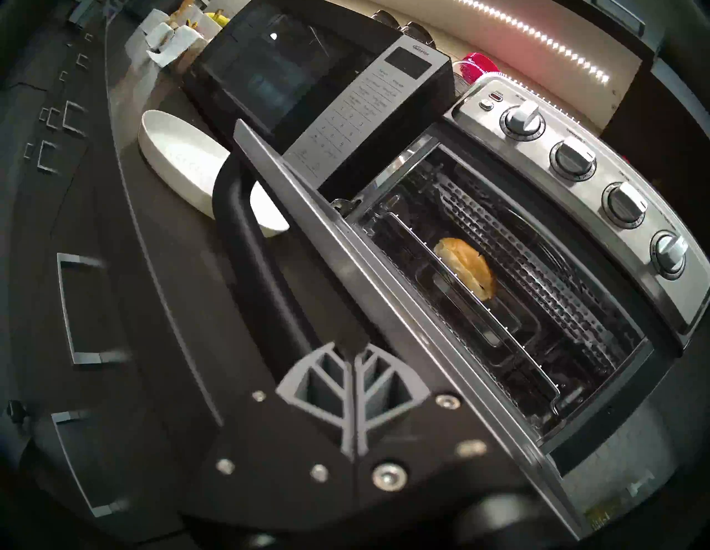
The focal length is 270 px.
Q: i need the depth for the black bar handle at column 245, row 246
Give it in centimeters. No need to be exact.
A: 17 centimeters or so.
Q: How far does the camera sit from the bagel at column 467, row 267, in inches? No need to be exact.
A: About 13 inches from the camera.
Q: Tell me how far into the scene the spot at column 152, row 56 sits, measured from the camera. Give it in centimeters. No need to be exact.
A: Maybe 52 centimeters.
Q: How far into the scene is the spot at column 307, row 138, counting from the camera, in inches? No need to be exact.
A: It's 14 inches away.
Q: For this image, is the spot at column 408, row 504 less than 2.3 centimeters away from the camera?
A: nope
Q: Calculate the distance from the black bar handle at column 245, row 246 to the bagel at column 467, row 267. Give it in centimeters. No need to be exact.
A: About 26 centimeters.
